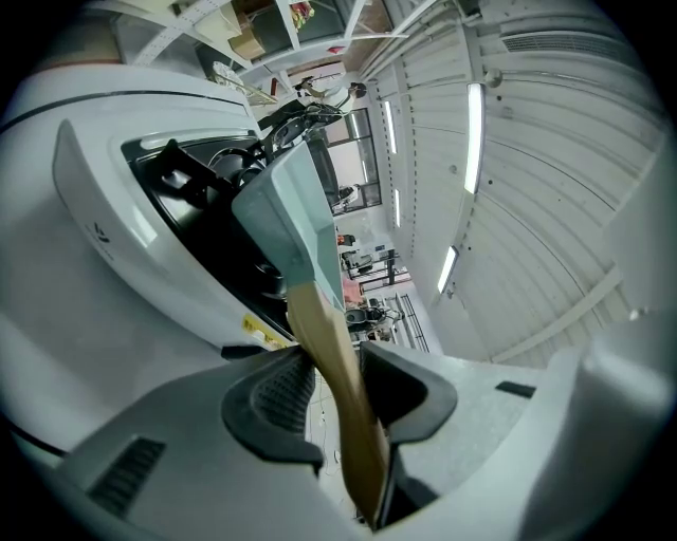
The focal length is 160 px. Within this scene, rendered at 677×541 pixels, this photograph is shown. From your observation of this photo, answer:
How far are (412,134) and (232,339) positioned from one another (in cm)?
420.4

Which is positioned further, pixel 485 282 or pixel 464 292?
pixel 464 292

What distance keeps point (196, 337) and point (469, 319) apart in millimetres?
3783

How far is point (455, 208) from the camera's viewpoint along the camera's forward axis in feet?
7.68

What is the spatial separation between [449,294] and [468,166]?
9.172 ft

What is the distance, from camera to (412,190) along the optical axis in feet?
11.76

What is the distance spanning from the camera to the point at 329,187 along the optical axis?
1219mm

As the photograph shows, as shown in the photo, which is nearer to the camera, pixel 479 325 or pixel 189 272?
pixel 189 272

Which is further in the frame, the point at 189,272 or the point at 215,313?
the point at 215,313

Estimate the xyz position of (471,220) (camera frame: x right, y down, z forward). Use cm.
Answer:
(207.9, -75.2, 203.0)

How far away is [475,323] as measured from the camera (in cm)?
238.5

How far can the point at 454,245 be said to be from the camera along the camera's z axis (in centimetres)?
245.2

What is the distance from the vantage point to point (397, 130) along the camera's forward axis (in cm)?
289.5

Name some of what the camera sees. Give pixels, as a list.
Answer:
- stove (127, 228)
- handle (316, 328)

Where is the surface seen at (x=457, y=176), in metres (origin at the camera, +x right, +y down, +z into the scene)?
(1.907, -1.467, 2.010)

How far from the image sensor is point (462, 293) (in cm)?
268.5

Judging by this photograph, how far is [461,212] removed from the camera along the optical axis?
197.5 cm

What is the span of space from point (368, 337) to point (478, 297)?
7.965ft
